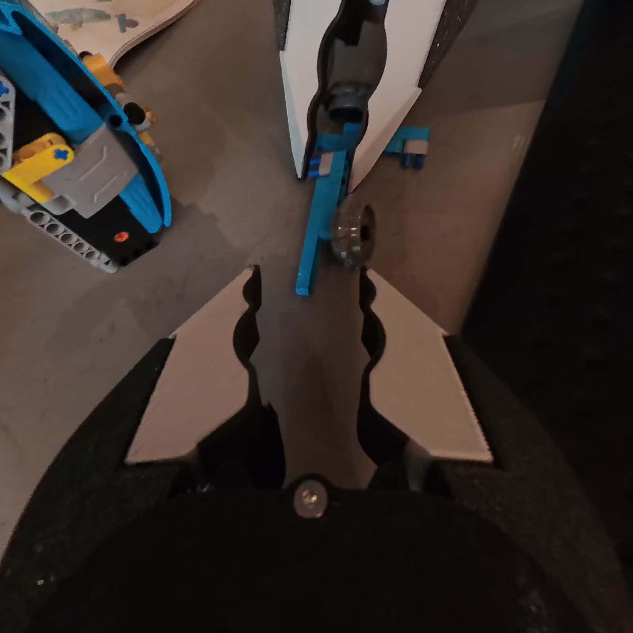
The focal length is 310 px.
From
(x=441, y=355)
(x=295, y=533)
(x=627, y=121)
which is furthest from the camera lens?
(x=627, y=121)

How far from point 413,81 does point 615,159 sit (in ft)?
0.433

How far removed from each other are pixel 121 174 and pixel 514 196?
0.215m

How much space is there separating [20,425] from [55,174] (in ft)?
0.401

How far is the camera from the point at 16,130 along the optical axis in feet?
0.337

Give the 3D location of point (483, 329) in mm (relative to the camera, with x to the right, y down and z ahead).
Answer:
(83, 6, 154)

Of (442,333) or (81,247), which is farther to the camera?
(81,247)

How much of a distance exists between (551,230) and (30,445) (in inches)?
11.12

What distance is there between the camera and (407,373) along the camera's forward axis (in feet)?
0.267

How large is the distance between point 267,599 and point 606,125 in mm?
279

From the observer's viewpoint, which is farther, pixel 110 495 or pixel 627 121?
pixel 627 121

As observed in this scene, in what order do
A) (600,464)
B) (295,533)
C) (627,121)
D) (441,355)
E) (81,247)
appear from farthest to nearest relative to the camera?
(627,121) > (81,247) > (600,464) > (441,355) > (295,533)

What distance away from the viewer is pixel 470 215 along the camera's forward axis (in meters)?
0.189

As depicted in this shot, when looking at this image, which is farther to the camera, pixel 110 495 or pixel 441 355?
pixel 441 355

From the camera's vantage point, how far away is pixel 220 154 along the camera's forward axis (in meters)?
0.206

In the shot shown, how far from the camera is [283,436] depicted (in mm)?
152

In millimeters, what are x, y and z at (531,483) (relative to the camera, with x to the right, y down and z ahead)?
(40, 31, 60)

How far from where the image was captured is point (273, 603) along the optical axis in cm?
4.3

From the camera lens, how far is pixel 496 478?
0.198ft

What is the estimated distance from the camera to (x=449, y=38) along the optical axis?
13.4 centimetres

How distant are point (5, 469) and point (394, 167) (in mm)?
265

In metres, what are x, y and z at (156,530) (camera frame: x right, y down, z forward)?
(-0.024, 0.033, 0.050)

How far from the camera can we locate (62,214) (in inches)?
5.29
